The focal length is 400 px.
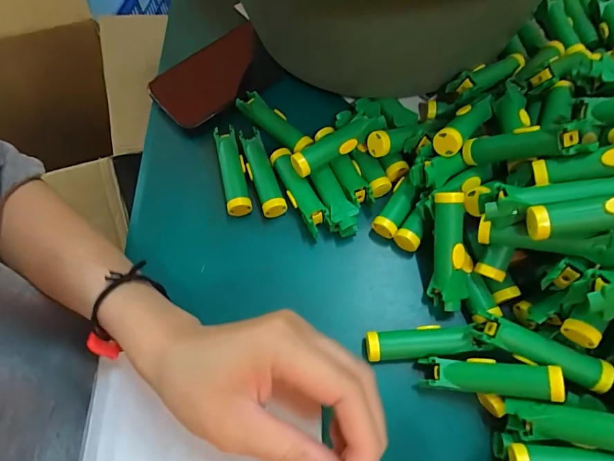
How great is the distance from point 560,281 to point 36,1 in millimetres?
946

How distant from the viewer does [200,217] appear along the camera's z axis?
33.7 cm

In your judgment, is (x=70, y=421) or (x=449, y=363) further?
(x=70, y=421)

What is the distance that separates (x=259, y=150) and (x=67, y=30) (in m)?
0.710

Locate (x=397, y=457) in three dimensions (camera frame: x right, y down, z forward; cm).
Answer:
(5.9, 15.0, 26.2)

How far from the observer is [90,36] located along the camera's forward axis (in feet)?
2.645

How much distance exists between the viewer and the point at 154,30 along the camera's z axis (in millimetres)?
841

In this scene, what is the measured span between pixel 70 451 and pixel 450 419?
272 millimetres

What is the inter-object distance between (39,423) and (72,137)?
0.927 meters

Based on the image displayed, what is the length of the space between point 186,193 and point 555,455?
1.043ft

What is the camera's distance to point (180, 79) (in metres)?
0.412

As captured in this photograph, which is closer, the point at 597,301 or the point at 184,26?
the point at 597,301

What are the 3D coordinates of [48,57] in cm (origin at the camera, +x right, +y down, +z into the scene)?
(-54.5, -36.4, 84.0)

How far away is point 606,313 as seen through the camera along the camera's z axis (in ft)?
0.696

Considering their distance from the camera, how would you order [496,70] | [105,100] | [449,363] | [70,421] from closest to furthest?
1. [449,363]
2. [70,421]
3. [496,70]
4. [105,100]

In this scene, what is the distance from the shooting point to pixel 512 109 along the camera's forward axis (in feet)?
0.996

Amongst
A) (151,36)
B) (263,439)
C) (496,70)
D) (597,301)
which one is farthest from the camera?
(151,36)

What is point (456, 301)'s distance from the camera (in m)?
0.275

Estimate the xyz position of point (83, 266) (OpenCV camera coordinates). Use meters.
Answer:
(-0.147, 0.024, 0.261)

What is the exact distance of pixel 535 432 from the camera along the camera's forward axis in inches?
8.98

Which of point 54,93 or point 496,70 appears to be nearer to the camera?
point 496,70

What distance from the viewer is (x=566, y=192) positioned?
0.775 ft

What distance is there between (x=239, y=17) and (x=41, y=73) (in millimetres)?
670
